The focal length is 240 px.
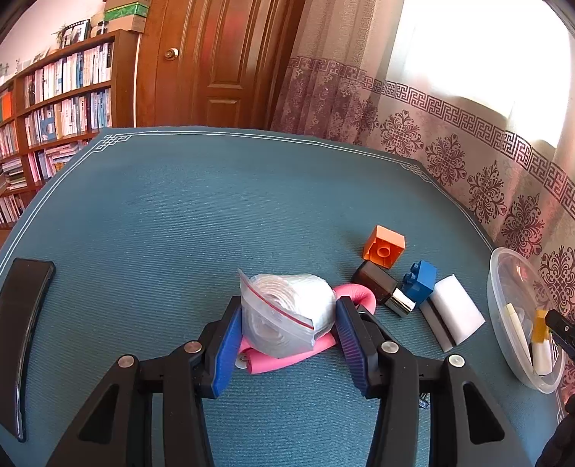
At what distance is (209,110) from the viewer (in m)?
1.069

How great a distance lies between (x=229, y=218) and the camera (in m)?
0.225

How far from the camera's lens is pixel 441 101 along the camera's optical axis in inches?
16.35

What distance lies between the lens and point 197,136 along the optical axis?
1.249ft

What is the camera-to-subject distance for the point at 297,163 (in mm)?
354

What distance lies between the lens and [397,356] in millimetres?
67

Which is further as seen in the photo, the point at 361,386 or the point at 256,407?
the point at 256,407

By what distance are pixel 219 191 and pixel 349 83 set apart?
61.9cm

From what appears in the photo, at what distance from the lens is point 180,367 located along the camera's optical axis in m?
0.062

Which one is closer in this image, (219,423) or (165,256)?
(219,423)

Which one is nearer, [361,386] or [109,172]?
[361,386]

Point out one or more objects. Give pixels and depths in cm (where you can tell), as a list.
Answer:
- bowl (499, 262)
- black phone (14, 330)
- blue brick (421, 279): 17.0 cm
- silver cap (400, 302): 16.8 cm
- white sponge (455, 315): 14.9 cm
- orange brick (385, 247): 20.3 cm

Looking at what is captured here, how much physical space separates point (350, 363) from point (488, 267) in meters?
0.333

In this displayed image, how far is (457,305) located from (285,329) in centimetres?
16.3

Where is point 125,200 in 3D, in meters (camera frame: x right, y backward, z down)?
(-0.183, -0.216, -0.039)

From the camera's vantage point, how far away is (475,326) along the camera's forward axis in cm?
14.5

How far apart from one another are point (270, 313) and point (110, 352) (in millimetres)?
117

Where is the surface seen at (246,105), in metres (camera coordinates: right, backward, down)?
(-0.219, -1.109, -0.686)
